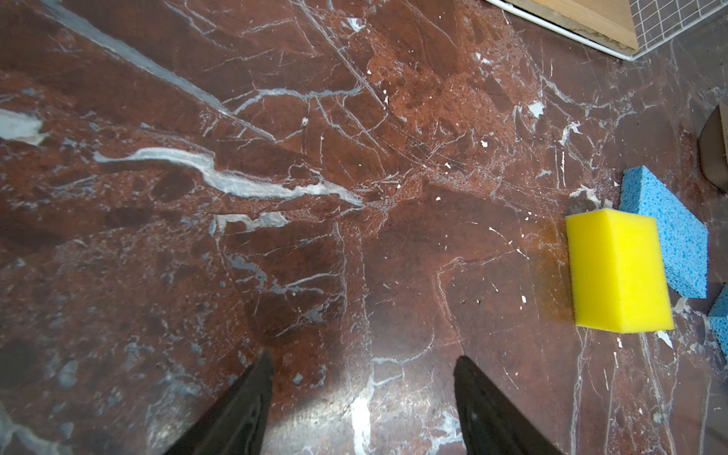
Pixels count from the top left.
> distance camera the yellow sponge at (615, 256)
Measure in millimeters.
Roughly 190 millimetres.
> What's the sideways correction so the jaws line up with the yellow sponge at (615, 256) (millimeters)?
191 millimetres right.
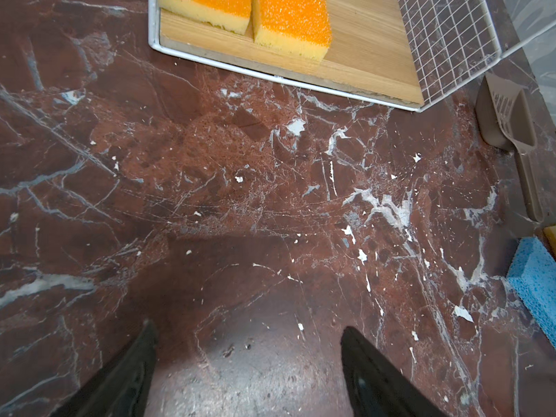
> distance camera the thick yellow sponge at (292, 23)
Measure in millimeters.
Roughly 199 millimetres.
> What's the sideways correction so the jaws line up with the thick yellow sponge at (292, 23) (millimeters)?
41 millimetres right.
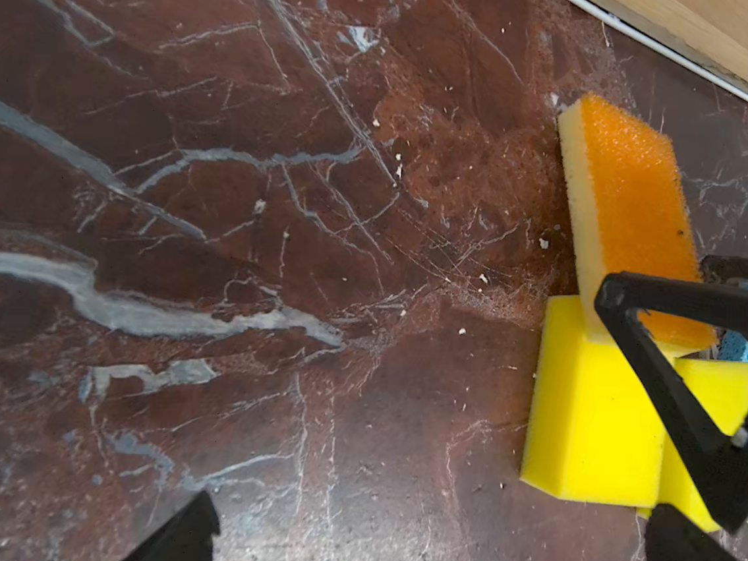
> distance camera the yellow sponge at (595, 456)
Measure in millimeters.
Roughly 204 millimetres.
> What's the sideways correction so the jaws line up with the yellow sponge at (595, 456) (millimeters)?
79 millimetres right.
